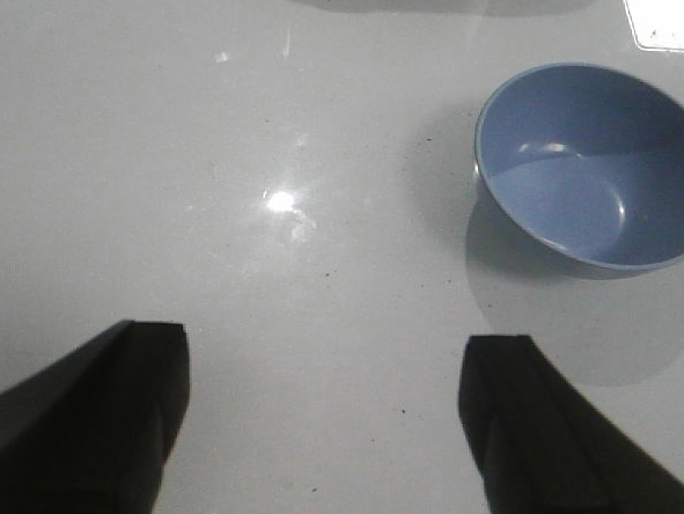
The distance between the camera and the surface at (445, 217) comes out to 354 millimeters.
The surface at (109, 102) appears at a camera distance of 375 millimeters.
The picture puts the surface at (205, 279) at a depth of 325 millimeters.
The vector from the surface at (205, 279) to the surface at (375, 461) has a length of 135 millimeters.
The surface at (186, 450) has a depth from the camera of 285 millimeters.
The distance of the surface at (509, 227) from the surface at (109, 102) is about 269 millimeters.
